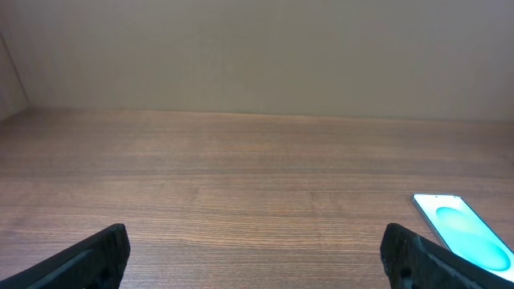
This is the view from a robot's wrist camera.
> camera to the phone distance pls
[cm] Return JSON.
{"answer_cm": 31.7}
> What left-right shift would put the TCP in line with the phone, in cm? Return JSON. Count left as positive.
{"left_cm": -25.3}
